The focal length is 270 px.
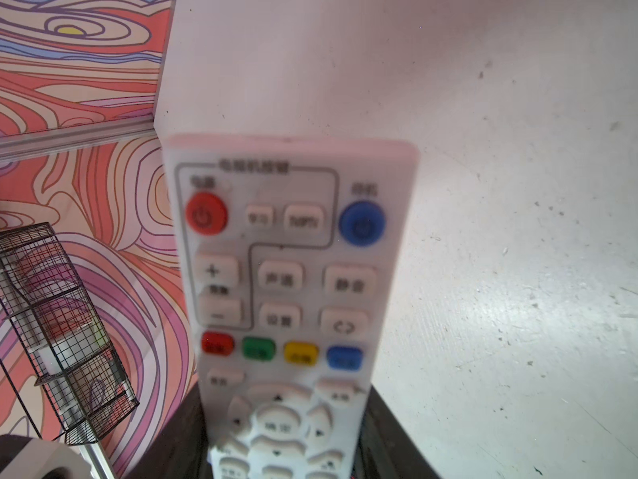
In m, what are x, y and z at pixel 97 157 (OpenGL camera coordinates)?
(-0.537, 0.187, -0.580)

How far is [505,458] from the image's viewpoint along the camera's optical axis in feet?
0.838

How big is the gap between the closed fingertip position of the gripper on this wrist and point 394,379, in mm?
265

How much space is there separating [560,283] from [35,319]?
0.746m

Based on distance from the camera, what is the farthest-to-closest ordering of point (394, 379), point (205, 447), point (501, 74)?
point (394, 379), point (501, 74), point (205, 447)

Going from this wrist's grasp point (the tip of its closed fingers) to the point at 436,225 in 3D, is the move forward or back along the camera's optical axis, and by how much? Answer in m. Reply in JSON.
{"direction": "forward", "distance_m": 0.126}

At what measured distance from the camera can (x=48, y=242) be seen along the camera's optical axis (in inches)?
19.02

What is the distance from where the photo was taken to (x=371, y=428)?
0.211ft

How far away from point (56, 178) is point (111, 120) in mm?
177

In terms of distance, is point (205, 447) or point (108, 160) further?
point (108, 160)

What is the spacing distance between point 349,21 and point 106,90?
0.555 meters

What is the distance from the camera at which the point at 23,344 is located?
43.1cm

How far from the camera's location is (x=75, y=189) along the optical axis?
54.5cm

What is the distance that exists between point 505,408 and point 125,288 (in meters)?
0.699

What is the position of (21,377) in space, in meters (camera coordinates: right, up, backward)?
(-0.584, -0.255, -0.447)

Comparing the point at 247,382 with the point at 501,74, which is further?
the point at 501,74

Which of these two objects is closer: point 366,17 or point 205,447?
point 205,447

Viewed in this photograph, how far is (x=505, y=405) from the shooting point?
9.32 inches

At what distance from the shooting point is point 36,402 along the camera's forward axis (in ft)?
1.497

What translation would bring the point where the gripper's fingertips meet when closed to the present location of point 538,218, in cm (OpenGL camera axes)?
(14.1, 6.2, -8.4)

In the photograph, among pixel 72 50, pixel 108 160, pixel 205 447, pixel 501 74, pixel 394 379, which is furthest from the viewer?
pixel 108 160

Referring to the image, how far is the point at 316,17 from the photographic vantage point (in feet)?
0.731

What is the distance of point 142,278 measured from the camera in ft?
1.990

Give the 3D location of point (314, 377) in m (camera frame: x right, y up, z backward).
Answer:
(-0.002, -0.032, -0.067)

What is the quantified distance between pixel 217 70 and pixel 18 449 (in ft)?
1.266

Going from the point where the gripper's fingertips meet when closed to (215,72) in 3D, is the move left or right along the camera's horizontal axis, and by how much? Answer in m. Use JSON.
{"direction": "left", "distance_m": 0.128}

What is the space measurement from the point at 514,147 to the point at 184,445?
20.4 cm
